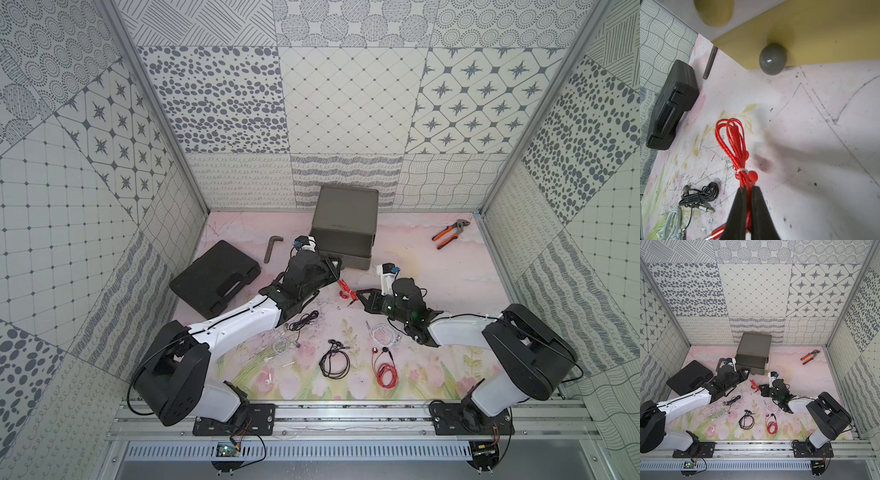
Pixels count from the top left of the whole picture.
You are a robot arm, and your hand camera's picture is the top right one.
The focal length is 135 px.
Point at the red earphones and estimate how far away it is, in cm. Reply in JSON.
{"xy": [735, 141], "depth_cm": 12.5}
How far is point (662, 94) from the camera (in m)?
0.440
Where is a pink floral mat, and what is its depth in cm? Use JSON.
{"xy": [847, 145], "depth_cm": 10.4}
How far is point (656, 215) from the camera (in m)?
0.352
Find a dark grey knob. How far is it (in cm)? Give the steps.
Pixel: (773, 59)
Opposite edges: (759, 59), (787, 59)
Apparent size = 787 - 759 = 28 px
Actual size: about 2.8 cm
Distance from the camera = focal length * actual size / apparent size = 135 * 2.8 / 28 = 13.5 cm
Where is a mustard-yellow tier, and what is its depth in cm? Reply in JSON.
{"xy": [847, 31], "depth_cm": 9.1}
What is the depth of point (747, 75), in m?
0.231
